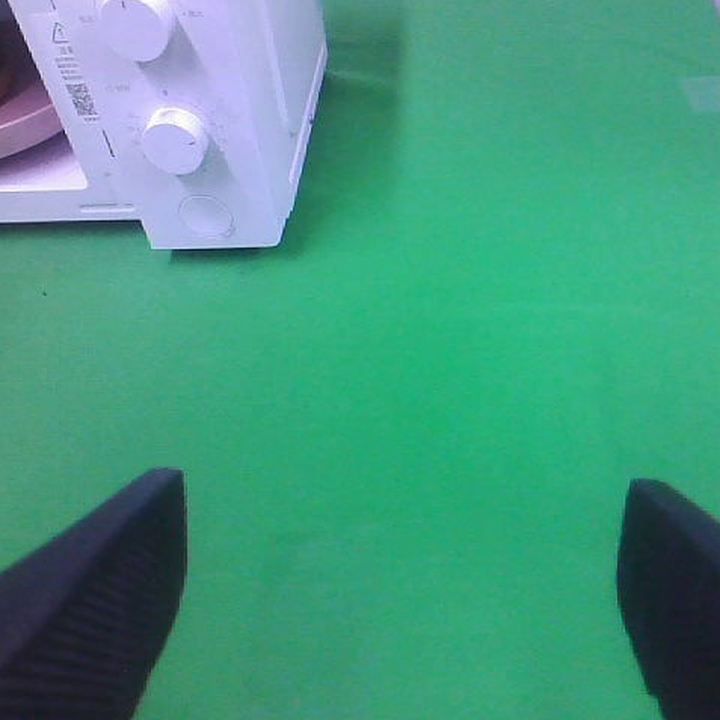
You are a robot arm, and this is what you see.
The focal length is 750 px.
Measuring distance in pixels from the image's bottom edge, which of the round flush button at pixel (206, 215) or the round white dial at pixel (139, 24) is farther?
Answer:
The round white dial
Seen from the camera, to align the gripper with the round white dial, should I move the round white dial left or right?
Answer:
Right
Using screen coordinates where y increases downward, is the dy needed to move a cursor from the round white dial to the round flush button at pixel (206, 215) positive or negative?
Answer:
Positive
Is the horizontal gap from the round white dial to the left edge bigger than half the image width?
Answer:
No
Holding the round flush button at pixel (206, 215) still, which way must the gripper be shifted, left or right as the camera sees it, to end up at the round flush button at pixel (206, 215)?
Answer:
Left
